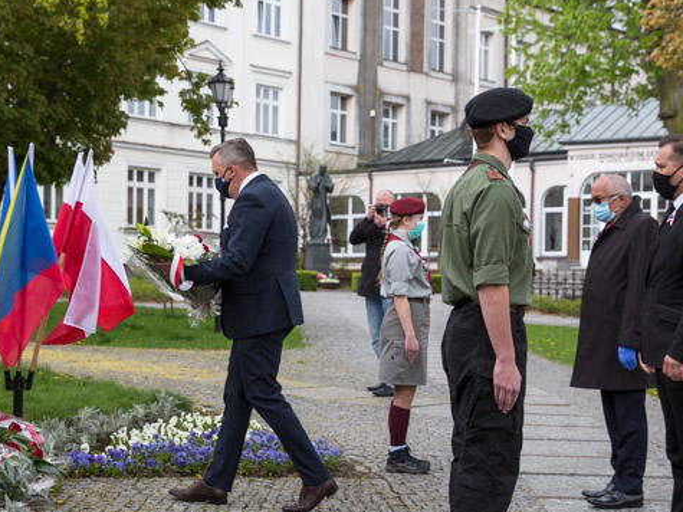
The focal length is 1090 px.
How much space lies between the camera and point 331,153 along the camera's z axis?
4790 centimetres

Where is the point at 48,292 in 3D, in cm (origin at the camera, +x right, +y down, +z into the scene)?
(-184, 23, 675)

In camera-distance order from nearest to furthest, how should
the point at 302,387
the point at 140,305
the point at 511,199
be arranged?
the point at 511,199, the point at 302,387, the point at 140,305

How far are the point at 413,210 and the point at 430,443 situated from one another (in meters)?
1.88

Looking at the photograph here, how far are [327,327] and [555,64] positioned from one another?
1102 centimetres

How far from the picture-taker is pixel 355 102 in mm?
49611

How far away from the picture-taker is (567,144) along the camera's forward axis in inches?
1559

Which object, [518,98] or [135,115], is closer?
[518,98]

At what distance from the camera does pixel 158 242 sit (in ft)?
20.4

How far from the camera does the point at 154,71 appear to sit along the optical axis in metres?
23.0

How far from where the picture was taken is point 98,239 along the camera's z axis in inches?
283

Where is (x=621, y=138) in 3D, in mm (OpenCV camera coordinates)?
(9598, -4007, 38141)

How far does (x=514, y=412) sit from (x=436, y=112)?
5052 cm

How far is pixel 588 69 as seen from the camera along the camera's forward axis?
27.3m

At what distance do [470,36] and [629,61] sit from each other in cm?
2955

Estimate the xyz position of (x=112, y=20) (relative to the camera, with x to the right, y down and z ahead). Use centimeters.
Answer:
(-426, -438, 2026)

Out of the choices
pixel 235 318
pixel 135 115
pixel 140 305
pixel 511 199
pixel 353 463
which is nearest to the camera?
pixel 511 199

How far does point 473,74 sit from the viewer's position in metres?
55.8

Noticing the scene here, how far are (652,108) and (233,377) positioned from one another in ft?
116

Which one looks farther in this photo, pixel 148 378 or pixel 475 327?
pixel 148 378

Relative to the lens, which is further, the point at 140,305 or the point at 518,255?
the point at 140,305

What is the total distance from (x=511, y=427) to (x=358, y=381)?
8001mm

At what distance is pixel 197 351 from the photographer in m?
15.4
